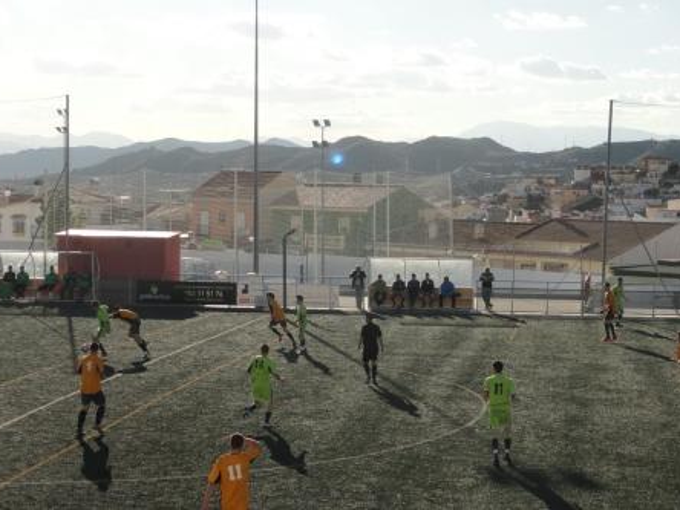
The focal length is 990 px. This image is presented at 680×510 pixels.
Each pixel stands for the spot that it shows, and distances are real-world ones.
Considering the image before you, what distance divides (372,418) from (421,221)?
26.1 m

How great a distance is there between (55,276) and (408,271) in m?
13.5

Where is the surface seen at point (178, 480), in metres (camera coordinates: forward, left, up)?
(15.19, 2.46, -3.44)

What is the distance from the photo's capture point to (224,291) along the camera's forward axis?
123ft

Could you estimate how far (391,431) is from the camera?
18.2 m

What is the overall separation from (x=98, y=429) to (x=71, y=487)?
10.9 ft

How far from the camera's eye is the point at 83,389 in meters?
17.6

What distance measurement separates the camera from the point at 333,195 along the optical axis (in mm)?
47004

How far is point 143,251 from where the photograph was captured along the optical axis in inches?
1527

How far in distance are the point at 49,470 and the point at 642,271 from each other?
3742 cm

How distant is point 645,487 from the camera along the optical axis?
14.8m

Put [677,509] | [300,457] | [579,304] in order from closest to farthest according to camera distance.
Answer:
[677,509] < [300,457] < [579,304]

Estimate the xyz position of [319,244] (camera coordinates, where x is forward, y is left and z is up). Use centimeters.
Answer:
(4531, 94, 49)

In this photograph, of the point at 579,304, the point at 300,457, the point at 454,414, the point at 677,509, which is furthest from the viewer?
the point at 579,304

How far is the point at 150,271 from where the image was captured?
127 feet

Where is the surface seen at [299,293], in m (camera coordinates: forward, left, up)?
(38.30, 1.57, -1.48)

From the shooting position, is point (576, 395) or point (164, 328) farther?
point (164, 328)

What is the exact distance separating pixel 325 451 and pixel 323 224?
28.3 m

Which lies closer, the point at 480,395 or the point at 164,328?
the point at 480,395

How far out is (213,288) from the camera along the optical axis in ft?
123

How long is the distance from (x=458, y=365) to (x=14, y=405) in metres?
10.8

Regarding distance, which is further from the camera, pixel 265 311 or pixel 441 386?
pixel 265 311

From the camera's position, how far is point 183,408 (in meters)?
20.2
